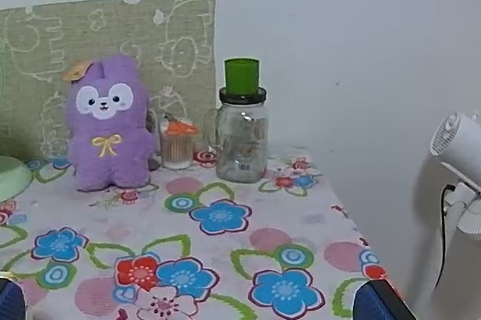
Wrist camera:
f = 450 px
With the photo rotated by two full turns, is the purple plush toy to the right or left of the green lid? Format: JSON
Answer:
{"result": "left"}
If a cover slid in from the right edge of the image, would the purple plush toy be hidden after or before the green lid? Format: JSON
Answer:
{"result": "after"}
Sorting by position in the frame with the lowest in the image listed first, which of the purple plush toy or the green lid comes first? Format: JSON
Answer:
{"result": "the purple plush toy"}
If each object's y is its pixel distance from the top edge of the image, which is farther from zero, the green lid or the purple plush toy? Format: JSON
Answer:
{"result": "the purple plush toy"}
